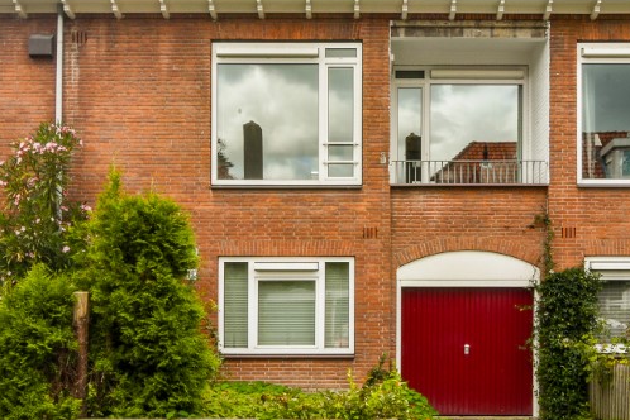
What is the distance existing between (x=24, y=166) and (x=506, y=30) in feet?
24.5

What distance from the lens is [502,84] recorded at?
1450cm

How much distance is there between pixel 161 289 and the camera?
10234 mm

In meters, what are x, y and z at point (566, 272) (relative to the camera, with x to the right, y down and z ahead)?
(3.75, 0.93, 12.74)

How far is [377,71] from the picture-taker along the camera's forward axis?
13195 millimetres

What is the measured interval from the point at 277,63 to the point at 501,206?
409 centimetres

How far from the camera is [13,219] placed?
12817 millimetres

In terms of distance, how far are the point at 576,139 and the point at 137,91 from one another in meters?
6.72

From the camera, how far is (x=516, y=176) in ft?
46.3

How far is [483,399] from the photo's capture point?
13.4 meters

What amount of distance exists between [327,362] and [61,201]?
4589mm

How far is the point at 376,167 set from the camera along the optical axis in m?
13.1

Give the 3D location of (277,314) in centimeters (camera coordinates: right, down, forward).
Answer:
(-54, 157, 1328)

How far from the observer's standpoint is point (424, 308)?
13.4 metres

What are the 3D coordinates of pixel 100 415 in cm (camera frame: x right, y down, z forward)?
(-247, 239, 1040)

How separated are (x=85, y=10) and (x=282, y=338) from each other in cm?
577

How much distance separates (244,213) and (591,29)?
600 cm

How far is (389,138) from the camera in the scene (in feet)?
43.4
